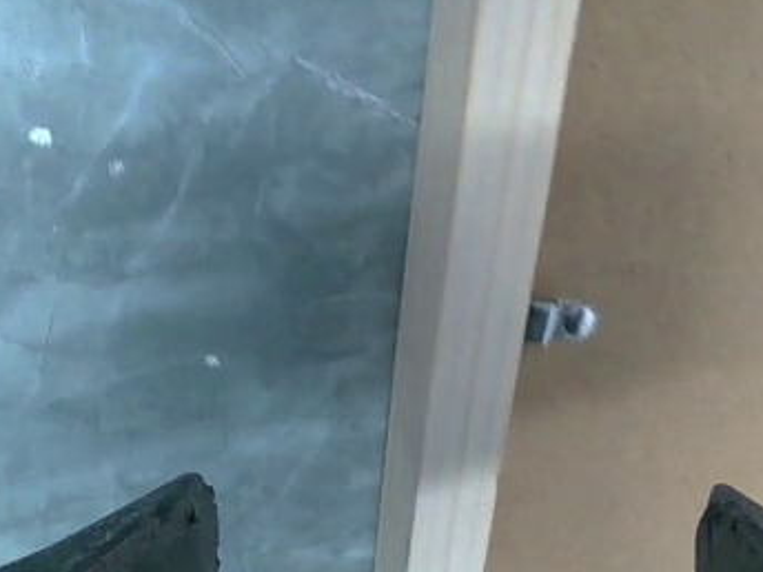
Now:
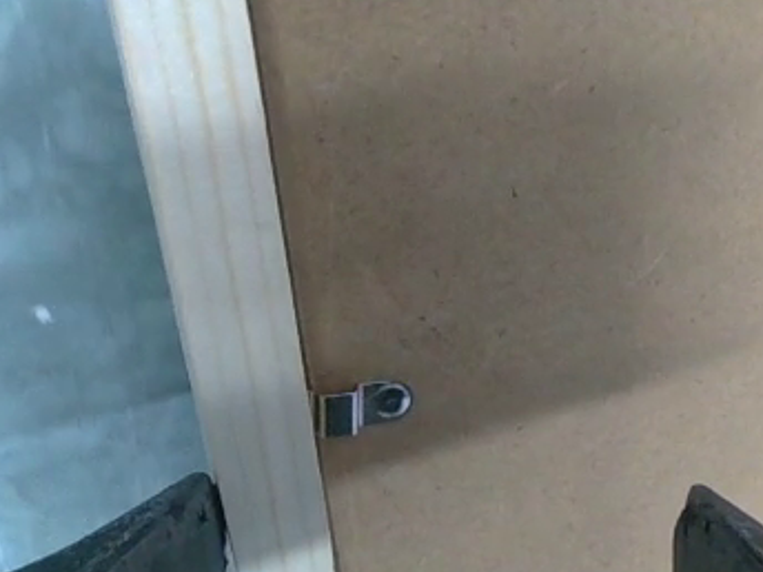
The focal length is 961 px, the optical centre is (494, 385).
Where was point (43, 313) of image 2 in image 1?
[212, 359]
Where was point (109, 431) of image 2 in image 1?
[241, 476]
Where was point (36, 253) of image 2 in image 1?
[222, 304]
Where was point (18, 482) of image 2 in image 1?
hidden
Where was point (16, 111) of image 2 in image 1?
[240, 175]
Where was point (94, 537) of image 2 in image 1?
on the gripper
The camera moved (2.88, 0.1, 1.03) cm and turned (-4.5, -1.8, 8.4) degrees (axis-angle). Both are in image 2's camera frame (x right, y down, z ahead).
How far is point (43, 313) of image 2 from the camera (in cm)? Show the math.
Match in image 1: (212, 359)
Lens distortion: small
With the camera's turn undone = (212, 359) rotated by (4.5, 1.8, -8.4) degrees = (237, 323)
Shift in x = 237 - 43 = 194 px
Pixels from centre = 237 - 494 = -257 px
Depth = (focal length · move right - pixels from centre · move ahead) / shift = (961 · 2.88 - (-257) · 1.03) / 194 = (2767.68 - (-264.71)) / 194 = 3032.39 / 194 = 15.6 cm
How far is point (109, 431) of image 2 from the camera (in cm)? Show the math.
Match in image 1: (241, 476)
Lens distortion: small
With the camera's turn undone = (241, 476) rotated by (4.5, 1.8, -8.4) degrees = (285, 433)
Shift in x = 285 - 109 = 176 px
Pixels from centre = 285 - 494 = -209 px
Depth = (focal length · move right - pixels from centre · move ahead) / shift = (961 · 2.88 - (-209) · 1.03) / 176 = (2767.68 - (-215.27)) / 176 = 2982.95 / 176 = 16.9 cm
